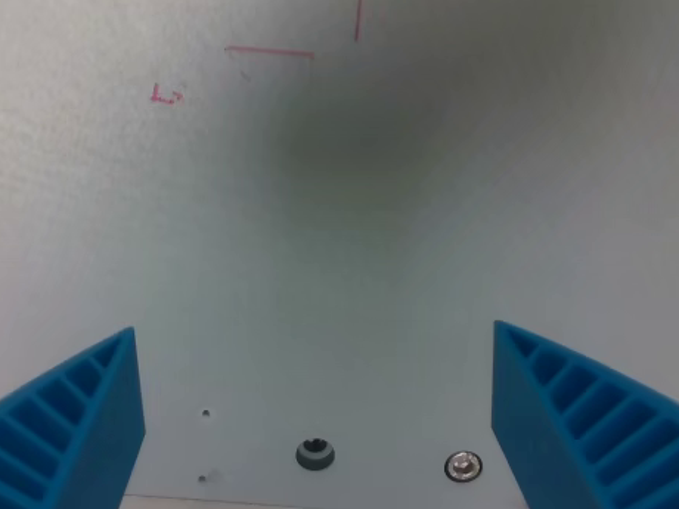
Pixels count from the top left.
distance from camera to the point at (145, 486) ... 33.3 centimetres.
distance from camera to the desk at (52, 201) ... 28.6 centimetres.
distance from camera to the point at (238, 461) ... 33.0 centimetres.
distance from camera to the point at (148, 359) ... 31.1 centimetres.
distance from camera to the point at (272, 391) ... 31.9 centimetres.
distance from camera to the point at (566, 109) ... 28.1 centimetres.
